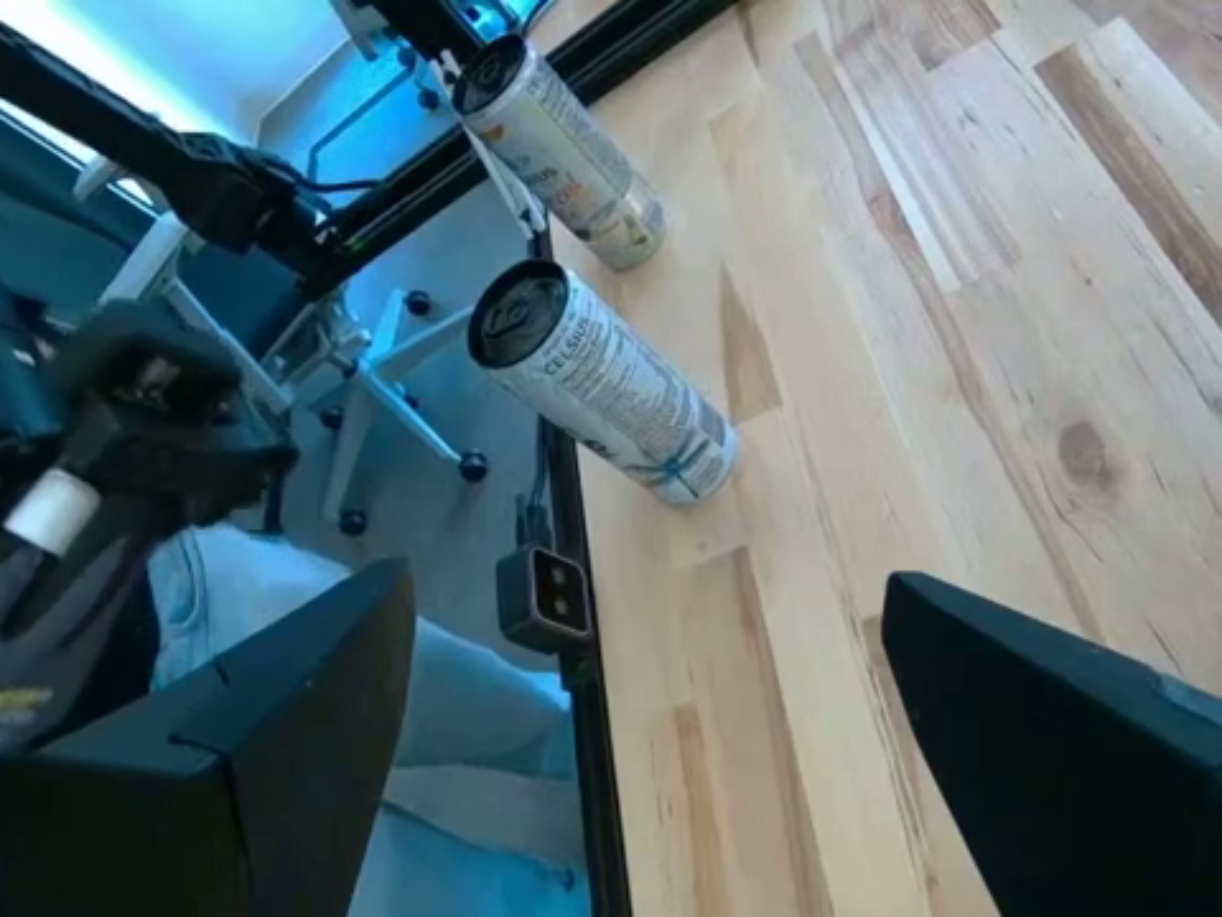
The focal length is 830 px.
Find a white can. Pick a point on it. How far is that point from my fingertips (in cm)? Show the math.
Where the fingertips would meet: pixel (669, 603), depth: about 10.9 cm
White can: pixel (556, 345), depth: about 34.4 cm
Forward = object depth - fingertip depth = 34.4 - 10.9 = 23.5 cm
Right of the fingertips: about -2.4 cm
Down from the fingertips: about -6.7 cm
Distance = sqrt(forward^2 + right^2 + down^2) = sqrt(23.5^2 + (-2.4)^2 + (-6.7)^2) = 24.6 cm
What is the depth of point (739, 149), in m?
0.56
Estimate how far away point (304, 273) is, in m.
0.86
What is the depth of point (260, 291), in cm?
178.6
